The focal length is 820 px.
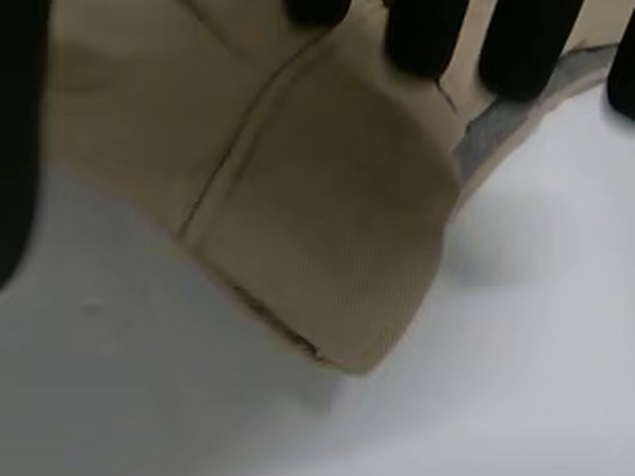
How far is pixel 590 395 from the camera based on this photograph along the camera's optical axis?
206 millimetres

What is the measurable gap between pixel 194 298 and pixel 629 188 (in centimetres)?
18.1

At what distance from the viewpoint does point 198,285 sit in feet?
0.486

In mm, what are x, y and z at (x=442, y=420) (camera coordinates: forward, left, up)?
(170, -26, -38)

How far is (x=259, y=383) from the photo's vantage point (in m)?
0.147

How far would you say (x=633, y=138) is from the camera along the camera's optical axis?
29.4 cm

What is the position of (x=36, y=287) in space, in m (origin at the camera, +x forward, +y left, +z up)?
(0.130, 0.044, -0.008)

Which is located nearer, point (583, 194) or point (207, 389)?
point (207, 389)

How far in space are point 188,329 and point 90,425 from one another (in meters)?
0.025

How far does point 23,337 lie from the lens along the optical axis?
0.410ft

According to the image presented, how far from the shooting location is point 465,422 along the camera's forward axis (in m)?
0.174

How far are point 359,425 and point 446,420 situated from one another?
0.95 inches

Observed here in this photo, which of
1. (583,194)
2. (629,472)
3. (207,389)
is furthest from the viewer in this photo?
(583,194)

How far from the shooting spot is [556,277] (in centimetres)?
22.1

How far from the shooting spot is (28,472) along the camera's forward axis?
0.116m

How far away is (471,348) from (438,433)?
26 mm

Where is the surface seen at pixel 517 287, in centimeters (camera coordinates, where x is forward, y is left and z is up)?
(20.8, -5.1, -1.3)

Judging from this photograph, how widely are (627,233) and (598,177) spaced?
0.066 feet

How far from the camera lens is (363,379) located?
0.162 m

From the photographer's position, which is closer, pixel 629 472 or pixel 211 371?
pixel 211 371

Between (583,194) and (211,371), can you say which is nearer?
(211,371)

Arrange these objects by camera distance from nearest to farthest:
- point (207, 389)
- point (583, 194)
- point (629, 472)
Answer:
point (207, 389)
point (629, 472)
point (583, 194)
